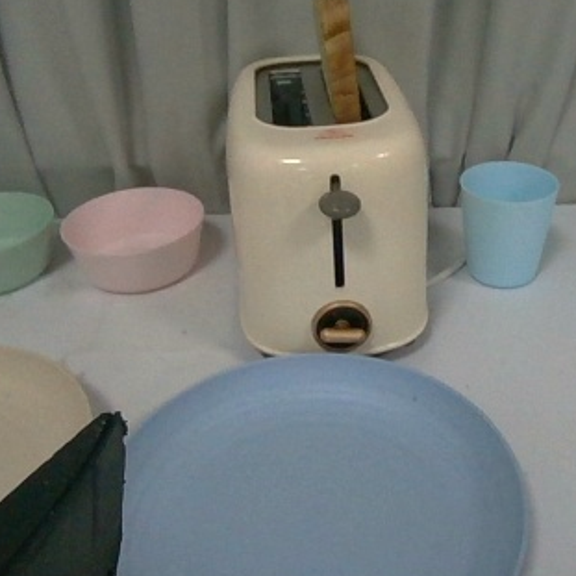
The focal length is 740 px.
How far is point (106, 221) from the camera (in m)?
0.67
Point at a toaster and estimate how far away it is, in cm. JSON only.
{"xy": [328, 197], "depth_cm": 43.0}
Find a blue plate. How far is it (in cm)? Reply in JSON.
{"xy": [325, 519], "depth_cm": 39.9}
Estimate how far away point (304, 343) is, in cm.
49.8
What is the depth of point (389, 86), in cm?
53.6
